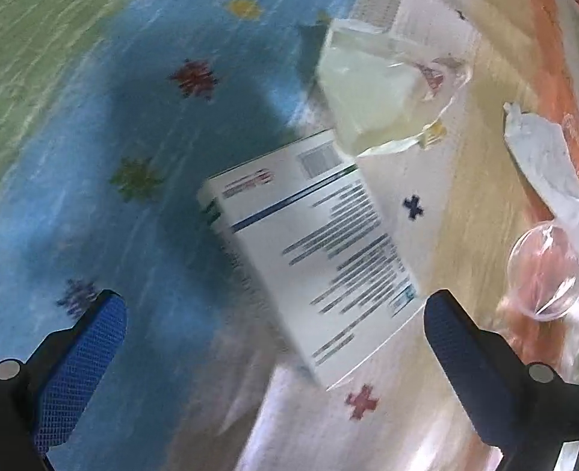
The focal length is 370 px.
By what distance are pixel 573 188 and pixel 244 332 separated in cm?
27.5

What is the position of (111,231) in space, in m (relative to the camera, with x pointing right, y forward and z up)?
(-0.076, 0.146, 0.000)

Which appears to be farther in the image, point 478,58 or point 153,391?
point 478,58

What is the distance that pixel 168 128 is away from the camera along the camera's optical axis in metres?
0.160

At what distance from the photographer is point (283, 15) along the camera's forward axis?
0.189 metres

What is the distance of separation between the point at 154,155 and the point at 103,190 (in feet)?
0.094

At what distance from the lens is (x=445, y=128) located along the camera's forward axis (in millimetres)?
227

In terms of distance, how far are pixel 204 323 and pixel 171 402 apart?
1.59 inches

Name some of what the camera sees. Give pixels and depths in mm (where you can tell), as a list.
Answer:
- tissue [552, 162]: 248 mm
- cup [549, 270]: 257 mm
- white printed carton [318, 252]: 155 mm
- clear plastic wrapper [383, 91]

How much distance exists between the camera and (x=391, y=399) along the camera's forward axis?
18.8cm

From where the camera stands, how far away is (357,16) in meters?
0.210

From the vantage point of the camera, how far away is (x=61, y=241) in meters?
0.137

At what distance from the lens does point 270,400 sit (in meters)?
0.162

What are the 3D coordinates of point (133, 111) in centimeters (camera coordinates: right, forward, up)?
(-7.2, 15.4, 5.6)

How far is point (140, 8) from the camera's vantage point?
0.517ft

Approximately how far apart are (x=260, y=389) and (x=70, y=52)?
0.186 meters

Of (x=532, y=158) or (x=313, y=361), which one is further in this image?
(x=532, y=158)
